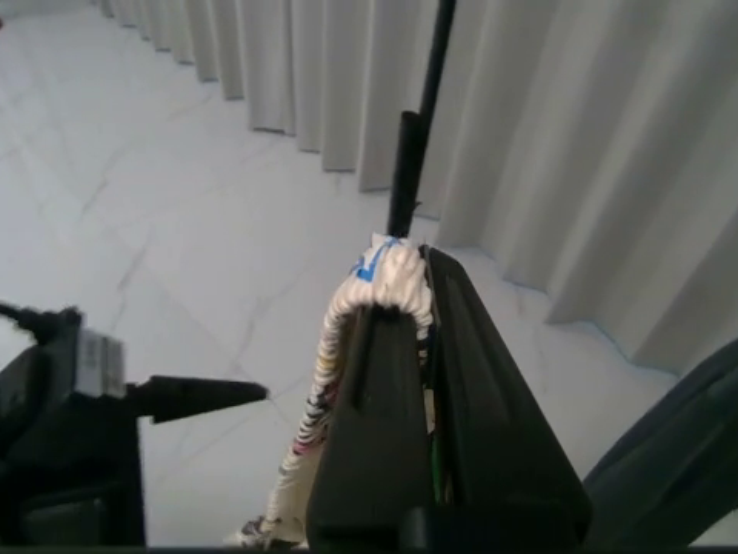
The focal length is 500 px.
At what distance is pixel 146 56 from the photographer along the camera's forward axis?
2308 mm

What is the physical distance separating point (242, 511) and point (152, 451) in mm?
240

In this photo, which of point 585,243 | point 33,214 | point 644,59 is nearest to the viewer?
point 644,59

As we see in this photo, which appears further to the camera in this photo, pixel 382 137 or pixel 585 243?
pixel 382 137

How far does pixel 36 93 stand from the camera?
2003 millimetres

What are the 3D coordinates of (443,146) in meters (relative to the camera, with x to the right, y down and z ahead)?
(0.220, -0.382, 1.456)

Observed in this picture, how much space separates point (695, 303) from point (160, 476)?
1253 millimetres

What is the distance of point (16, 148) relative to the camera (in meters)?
1.73

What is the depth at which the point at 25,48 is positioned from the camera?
2.25m

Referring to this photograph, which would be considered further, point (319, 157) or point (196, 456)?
point (319, 157)

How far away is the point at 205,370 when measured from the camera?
3.951 ft

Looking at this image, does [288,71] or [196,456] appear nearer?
[196,456]

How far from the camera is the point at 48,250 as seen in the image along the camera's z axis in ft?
4.68

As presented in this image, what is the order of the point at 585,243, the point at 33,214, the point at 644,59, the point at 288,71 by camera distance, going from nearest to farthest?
the point at 644,59
the point at 585,243
the point at 33,214
the point at 288,71

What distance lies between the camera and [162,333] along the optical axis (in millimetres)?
1270

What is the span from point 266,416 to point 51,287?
71.6 cm

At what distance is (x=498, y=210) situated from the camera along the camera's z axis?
4.795 ft

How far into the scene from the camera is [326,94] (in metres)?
1.62

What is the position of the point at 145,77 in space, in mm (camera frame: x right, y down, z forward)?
(-981, -875, 2172)

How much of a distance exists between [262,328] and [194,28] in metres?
1.45

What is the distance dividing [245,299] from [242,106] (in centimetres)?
106.7

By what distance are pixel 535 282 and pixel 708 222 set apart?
1.669 ft

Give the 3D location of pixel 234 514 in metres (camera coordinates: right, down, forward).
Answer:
(-0.267, 0.474, 0.984)
